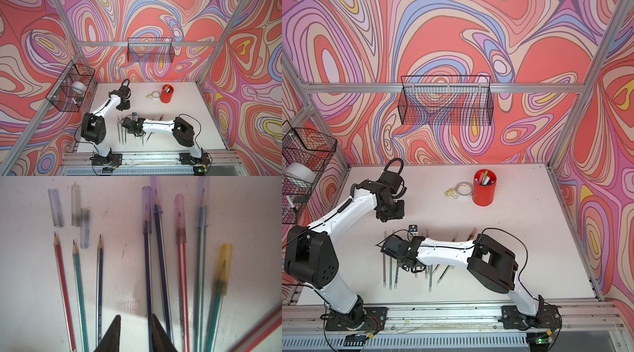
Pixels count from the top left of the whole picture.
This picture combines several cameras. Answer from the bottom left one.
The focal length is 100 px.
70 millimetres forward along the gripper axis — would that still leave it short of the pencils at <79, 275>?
no

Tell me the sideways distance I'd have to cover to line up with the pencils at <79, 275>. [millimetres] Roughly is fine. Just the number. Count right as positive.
-83

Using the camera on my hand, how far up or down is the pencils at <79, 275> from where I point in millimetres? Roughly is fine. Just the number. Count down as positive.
-11

